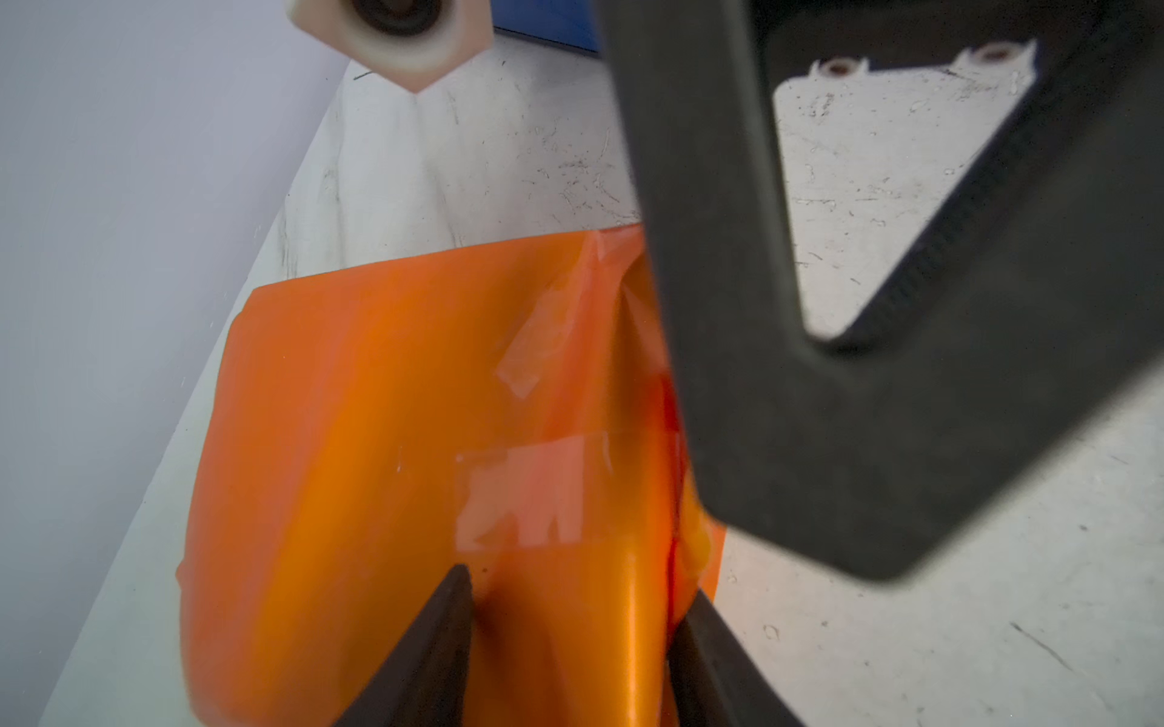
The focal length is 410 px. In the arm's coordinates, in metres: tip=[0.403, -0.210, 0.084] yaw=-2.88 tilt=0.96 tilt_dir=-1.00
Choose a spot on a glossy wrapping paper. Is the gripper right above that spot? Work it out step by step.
Glossy wrapping paper: at (446, 417)
Going straight down, the gripper lands at: (571, 590)
Gap right in the picture ≈ -0.034 m
Gap up in the picture ≈ 0.041 m
Picture right, in the arm's axes = (cos(yaw), sin(yaw)) = (cos(-2.88), sin(-2.88)) = (-0.966, -0.259)
Picture up, in the arm's axes = (-sin(yaw), cos(yaw)) = (0.259, -0.966)
Move = gap right × picture right + gap up × picture up = -0.034 × (-0.966, -0.259) + 0.041 × (0.259, -0.966) = (0.043, -0.031) m
Target = tip + move = (0.403, -0.210) + (0.043, -0.031) = (0.446, -0.241) m
Distance to move = √(0.043² + (-0.031)²) = 0.053 m
Lined up (within 0.02 m)? 0.053 ≥ 0.02, so no
